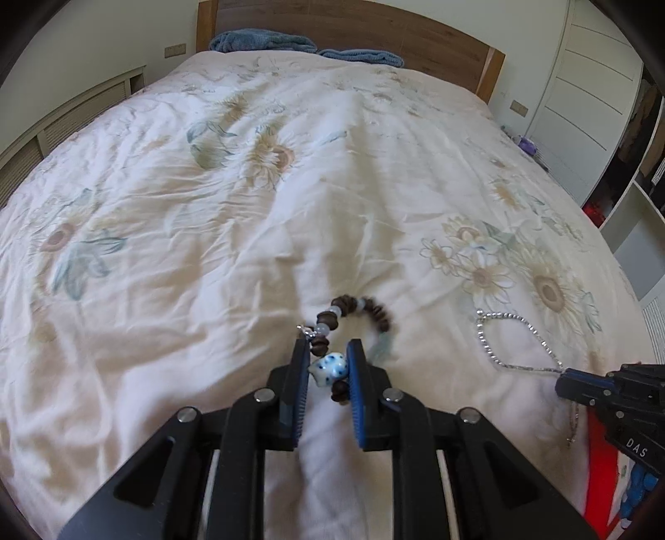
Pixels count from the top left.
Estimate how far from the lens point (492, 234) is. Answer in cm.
Around 24.3 cm
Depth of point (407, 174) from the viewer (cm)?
Around 28.5 cm
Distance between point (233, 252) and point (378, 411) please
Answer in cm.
Around 14.1 cm
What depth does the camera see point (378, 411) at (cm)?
Around 7.3 cm
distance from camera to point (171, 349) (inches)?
Around 4.5 in
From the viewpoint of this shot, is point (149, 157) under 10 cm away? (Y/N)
N
